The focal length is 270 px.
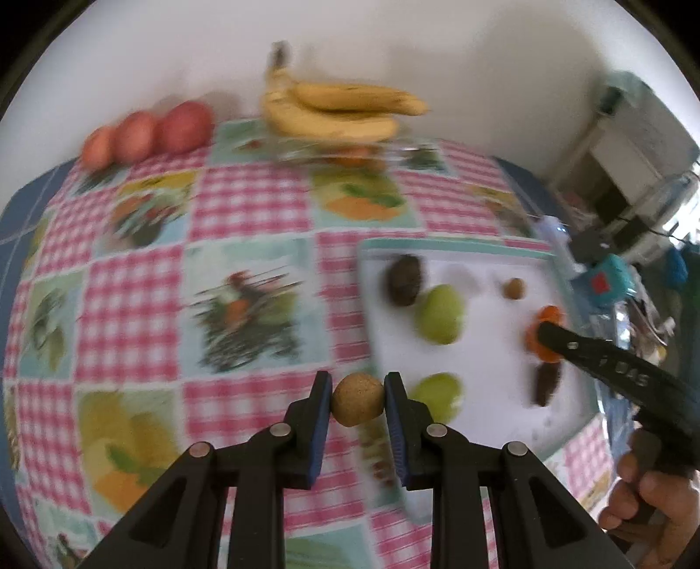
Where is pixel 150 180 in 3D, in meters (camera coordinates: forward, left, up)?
(0.228, 0.248, 0.155)

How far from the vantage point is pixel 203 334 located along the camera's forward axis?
7.40 inches

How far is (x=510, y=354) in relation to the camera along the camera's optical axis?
24.7 centimetres

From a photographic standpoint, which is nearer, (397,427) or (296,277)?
(397,427)

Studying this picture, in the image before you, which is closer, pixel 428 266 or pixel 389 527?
pixel 389 527

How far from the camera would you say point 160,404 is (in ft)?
0.511

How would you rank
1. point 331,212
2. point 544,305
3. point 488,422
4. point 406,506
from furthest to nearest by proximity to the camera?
point 544,305 > point 331,212 > point 488,422 > point 406,506

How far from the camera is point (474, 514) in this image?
0.146ft

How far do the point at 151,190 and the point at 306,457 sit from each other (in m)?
0.322

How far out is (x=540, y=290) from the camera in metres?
0.301

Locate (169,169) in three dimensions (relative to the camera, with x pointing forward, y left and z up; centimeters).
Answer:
(24.3, 23.2, 17.3)

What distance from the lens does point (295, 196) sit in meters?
0.259

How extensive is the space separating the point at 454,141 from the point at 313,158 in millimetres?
314

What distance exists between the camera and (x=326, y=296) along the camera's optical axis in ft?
0.746

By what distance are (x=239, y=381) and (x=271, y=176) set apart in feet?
0.731

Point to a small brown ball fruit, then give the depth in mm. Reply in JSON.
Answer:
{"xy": [357, 398], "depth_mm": 109}

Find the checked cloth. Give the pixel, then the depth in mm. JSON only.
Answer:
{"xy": [245, 210], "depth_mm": 238}

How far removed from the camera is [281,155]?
0.834 ft
